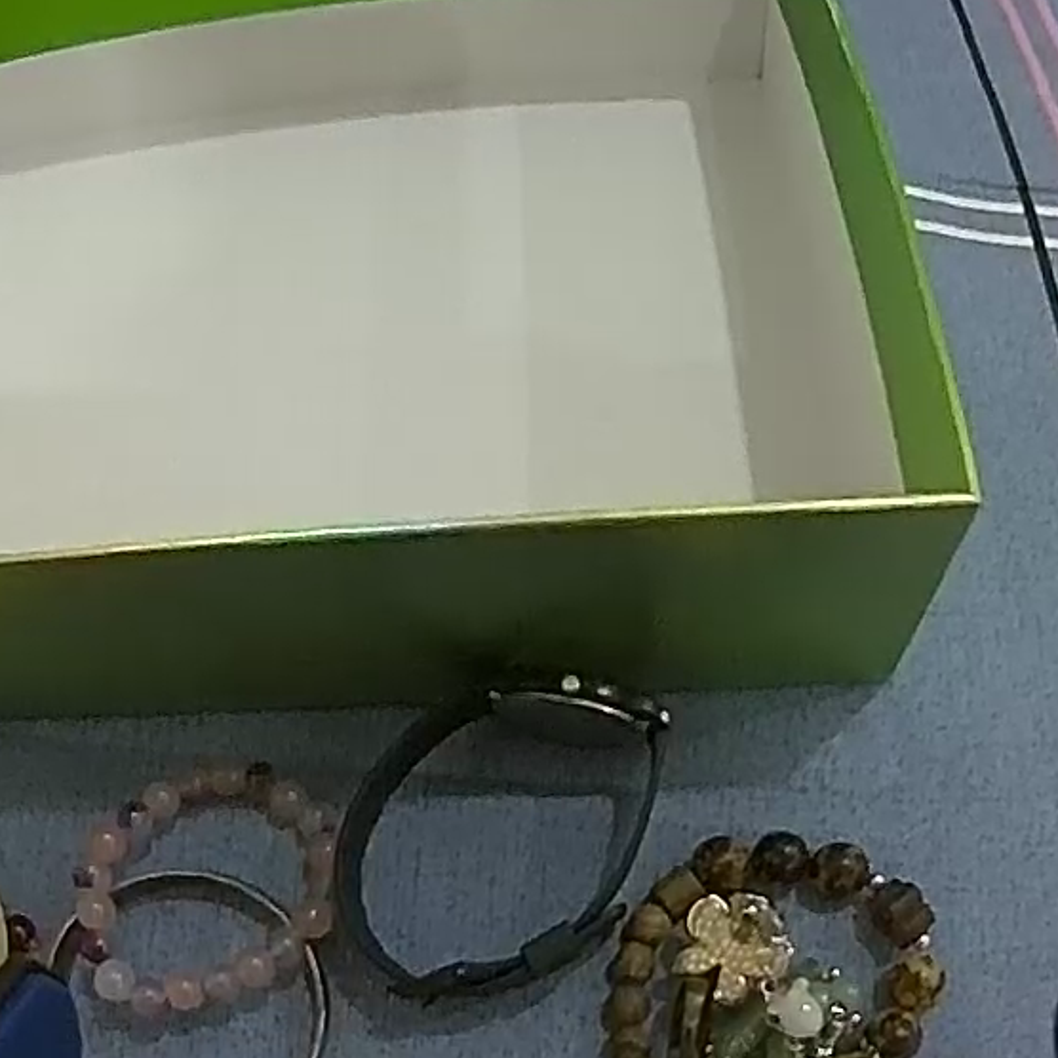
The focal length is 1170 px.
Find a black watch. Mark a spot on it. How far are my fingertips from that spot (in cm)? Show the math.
Where the fingertips would meet: pixel (583, 953), depth ≈ 12.9 cm
Black watch: pixel (554, 706), depth ≈ 23.1 cm
Ahead = object depth - fingertip depth = 23.1 - 12.9 = 10.2 cm
Right of the fingertips ≈ -0.5 cm
Down from the fingertips ≈ -2.2 cm
Straight-line distance = √(ahead² + right² + down²) = √(10.2² + (-0.5)² + (-2.2)²) = 10.4 cm
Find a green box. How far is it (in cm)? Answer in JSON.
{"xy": [406, 295], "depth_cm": 29.5}
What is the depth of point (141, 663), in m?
0.221
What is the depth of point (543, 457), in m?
0.272
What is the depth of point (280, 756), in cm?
24.4
